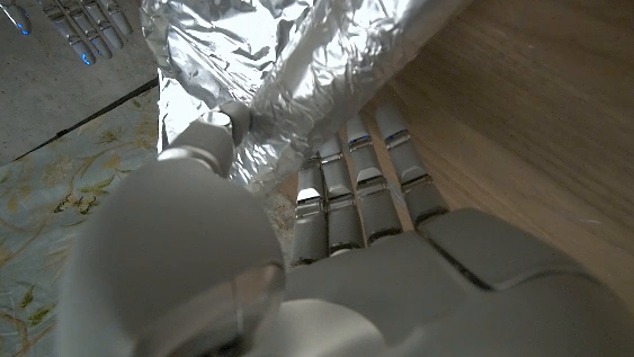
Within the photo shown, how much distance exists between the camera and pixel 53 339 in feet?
1.220

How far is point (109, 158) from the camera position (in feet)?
1.947

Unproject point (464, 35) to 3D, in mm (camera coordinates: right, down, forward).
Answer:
(87, -78, 154)

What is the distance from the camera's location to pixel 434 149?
210 millimetres

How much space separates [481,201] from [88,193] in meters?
0.731

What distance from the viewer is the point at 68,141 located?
0.633 m

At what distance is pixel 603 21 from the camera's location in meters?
0.114

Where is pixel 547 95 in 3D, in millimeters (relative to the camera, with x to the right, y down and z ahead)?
(124, -41, 140)

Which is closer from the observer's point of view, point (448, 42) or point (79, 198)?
point (448, 42)

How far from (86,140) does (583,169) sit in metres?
0.891

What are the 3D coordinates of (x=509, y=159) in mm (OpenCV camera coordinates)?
(127, -11, 171)

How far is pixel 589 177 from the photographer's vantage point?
0.145 metres

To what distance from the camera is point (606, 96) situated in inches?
4.89

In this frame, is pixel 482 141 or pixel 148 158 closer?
pixel 482 141

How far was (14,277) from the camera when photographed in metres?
0.438

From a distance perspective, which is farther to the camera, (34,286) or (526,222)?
(34,286)

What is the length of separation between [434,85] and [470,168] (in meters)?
0.065

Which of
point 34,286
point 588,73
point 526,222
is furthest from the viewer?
point 34,286

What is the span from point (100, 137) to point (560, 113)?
84.8cm

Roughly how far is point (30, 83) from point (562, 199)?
1.022 m

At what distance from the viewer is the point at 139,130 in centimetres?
64.3

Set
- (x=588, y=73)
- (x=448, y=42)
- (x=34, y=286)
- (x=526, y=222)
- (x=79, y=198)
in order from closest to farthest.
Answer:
1. (x=588, y=73)
2. (x=448, y=42)
3. (x=526, y=222)
4. (x=34, y=286)
5. (x=79, y=198)

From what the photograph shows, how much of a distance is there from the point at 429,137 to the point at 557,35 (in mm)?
92
